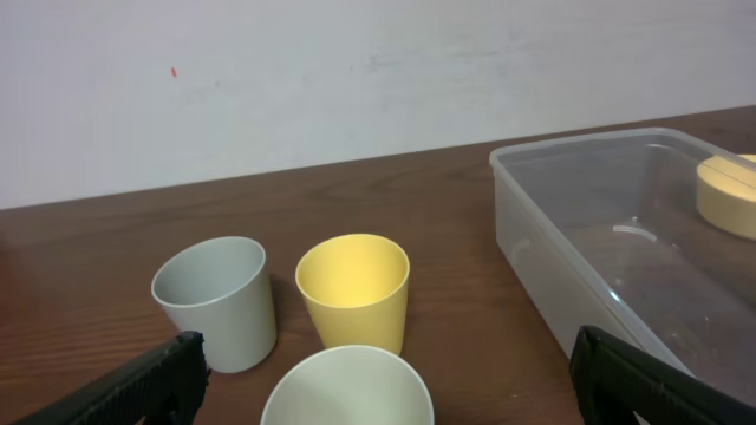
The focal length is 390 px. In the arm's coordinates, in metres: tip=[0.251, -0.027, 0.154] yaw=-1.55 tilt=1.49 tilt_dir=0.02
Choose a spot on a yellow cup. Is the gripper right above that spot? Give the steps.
Yellow cup: pixel (352, 270)
Where the gripper would land: below the image
Error right in the image: about -0.029 m
Error up in the image: about 0.169 m
Image right, in the arm's axes = (cos(yaw), sin(yaw)) = (cos(-1.55), sin(-1.55)) = (0.021, -1.000)
Image up, in the arm's axes = (-sin(yaw), cos(yaw)) = (1.000, 0.021)
Move = error right * image right + error up * image up = -0.029 * (0.021, -1.000) + 0.169 * (1.000, 0.021) = (0.168, 0.033) m
Goal = tip + move = (0.251, -0.027) + (0.168, 0.033) = (0.419, 0.006) m
Distance to move = sqrt(0.168^2 + 0.033^2) = 0.171 m
Lined up (within 0.02 m)? 0.171 >= 0.02, so no
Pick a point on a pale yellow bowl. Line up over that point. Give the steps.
Pale yellow bowl: pixel (725, 198)
Where the gripper would land: below the image
Error right in the image: about 0.269 m
Error up in the image: about 0.200 m
Image right, in the arm's axes = (cos(yaw), sin(yaw)) = (cos(-1.55), sin(-1.55)) = (0.021, -1.000)
Image up, in the arm's axes = (-sin(yaw), cos(yaw)) = (1.000, 0.021)
Move = error right * image right + error up * image up = 0.269 * (0.021, -1.000) + 0.200 * (1.000, 0.021) = (0.206, -0.265) m
Goal = tip + move = (0.251, -0.027) + (0.206, -0.265) = (0.457, -0.292) m
Distance to move = sqrt(0.206^2 + (-0.265)^2) = 0.336 m
Already lined up (within 0.02 m)? 0.336 >= 0.02, so no
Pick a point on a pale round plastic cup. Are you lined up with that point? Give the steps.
Pale round plastic cup: pixel (210, 283)
Where the gripper would land: below the image
Error right in the image: about -0.144 m
Error up in the image: about 0.168 m
Image right, in the arm's axes = (cos(yaw), sin(yaw)) = (cos(-1.55), sin(-1.55)) = (0.021, -1.000)
Image up, in the arm's axes = (-sin(yaw), cos(yaw)) = (1.000, 0.021)
Move = error right * image right + error up * image up = -0.144 * (0.021, -1.000) + 0.168 * (1.000, 0.021) = (0.165, 0.148) m
Goal = tip + move = (0.251, -0.027) + (0.165, 0.148) = (0.416, 0.121) m
Distance to move = sqrt(0.165^2 + 0.148^2) = 0.222 m
Lined up (within 0.02 m)? 0.222 >= 0.02, so no
